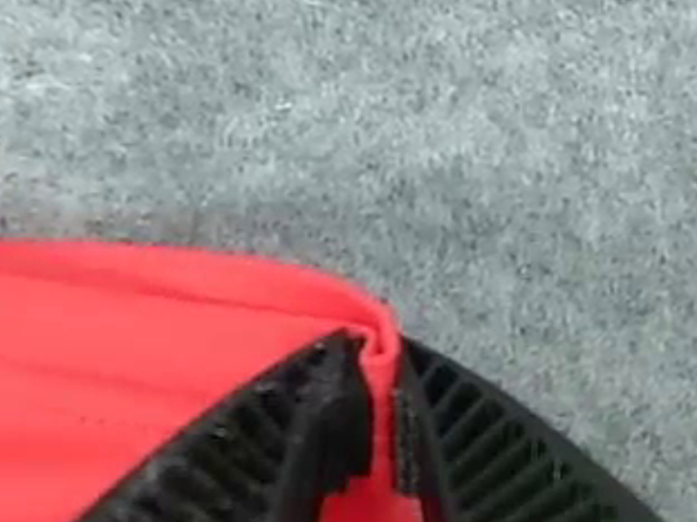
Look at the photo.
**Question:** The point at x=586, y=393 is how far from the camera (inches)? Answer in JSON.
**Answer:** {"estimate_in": 6.6}

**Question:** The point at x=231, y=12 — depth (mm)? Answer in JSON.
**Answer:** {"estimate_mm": 172}

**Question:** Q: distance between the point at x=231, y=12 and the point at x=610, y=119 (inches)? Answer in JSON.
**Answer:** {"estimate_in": 2.7}

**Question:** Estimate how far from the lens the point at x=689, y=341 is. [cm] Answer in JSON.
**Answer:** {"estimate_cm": 17.1}

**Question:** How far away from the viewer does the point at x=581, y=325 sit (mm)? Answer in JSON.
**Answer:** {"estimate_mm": 170}

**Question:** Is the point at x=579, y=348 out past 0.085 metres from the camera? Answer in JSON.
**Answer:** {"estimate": true}

